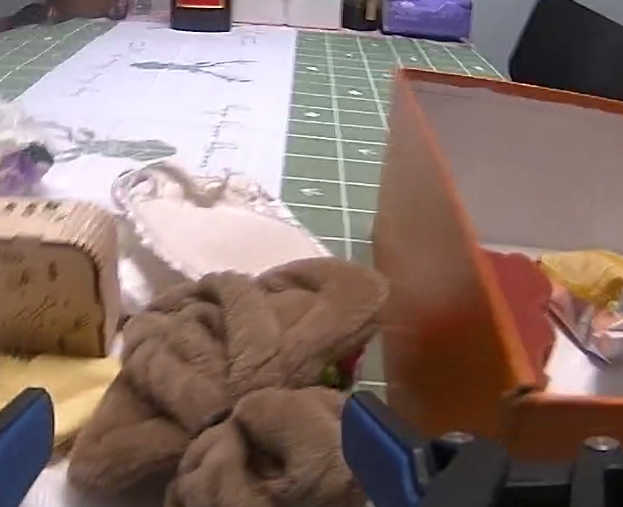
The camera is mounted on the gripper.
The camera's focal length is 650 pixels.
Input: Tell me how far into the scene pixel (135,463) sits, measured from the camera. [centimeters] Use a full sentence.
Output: The distance from the camera to pixel (135,463) is 21.3 centimeters.
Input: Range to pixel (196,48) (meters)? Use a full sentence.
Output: In this image, the depth of pixel (196,48) is roughly 0.885 meters.
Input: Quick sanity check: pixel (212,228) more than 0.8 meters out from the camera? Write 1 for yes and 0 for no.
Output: 0
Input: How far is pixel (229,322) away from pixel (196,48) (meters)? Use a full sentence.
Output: In the real scene, pixel (229,322) and pixel (196,48) are separated by 0.719 meters, point to point.
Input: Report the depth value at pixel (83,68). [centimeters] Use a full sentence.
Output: In this image, the depth of pixel (83,68) is roughly 76.4 centimeters.
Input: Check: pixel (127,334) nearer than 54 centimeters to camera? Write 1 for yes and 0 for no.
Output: 1
